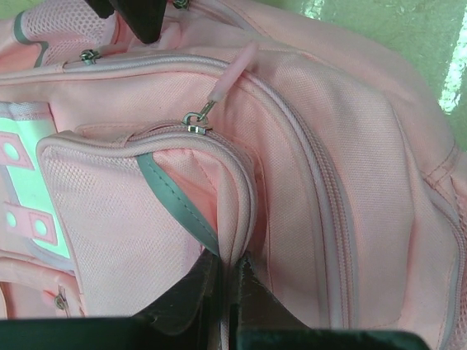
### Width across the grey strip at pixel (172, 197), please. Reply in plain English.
Around 1.0 centimetres across.

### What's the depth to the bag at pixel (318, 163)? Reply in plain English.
Somewhere near 13.8 centimetres.

